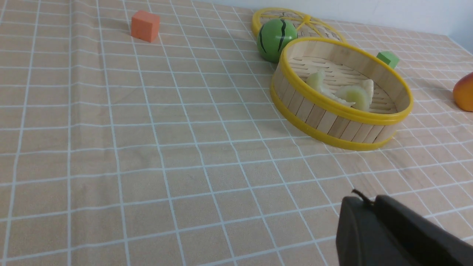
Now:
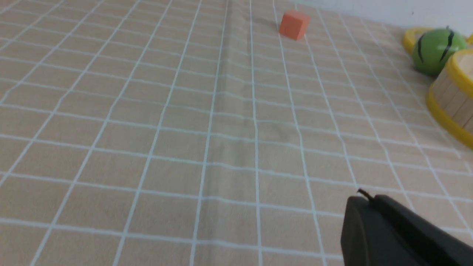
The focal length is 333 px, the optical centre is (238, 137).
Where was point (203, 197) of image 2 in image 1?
[72, 248]
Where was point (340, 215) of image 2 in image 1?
[200, 226]
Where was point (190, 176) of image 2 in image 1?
[55, 230]
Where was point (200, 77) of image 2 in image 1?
[51, 109]
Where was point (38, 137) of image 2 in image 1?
out of view
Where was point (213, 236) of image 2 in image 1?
out of view
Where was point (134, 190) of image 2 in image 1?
[1, 261]
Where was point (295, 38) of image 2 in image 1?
[148, 41]
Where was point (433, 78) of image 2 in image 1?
[274, 67]
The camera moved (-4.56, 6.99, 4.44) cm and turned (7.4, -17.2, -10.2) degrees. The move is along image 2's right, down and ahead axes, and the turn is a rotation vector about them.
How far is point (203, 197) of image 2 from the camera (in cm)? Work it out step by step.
Match in image 1: (72, 248)
Lens distortion: small
With the camera's turn undone = (72, 248) rotated by (-7.4, 17.2, 10.2) degrees = (160, 262)
Parallax in y = 262 - 197 = 65 px
Pixels from centre = 262 - 137 = 125 px
Depth = (focal length * move down - pixels from centre * move ahead) / parallax = (333 * 6.99 - 125 * 4.44) / 65 = (2327.67 - 555) / 65 = 1772.67 / 65 = 27.3 cm
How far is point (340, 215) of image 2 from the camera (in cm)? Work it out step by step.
Match in image 1: (200, 226)
Lens distortion: small
With the camera's turn undone = (200, 226) rotated by (-7.4, 17.2, 10.2) degrees = (281, 275)
Parallax in y = 275 - 215 = 60 px
Pixels from centre = 275 - 137 = 138 px
Depth = (focal length * move down - pixels from centre * move ahead) / parallax = (333 * 6.99 - 138 * 4.44) / 60 = (2327.67 - 612.72) / 60 = 1714.95 / 60 = 28.6 cm
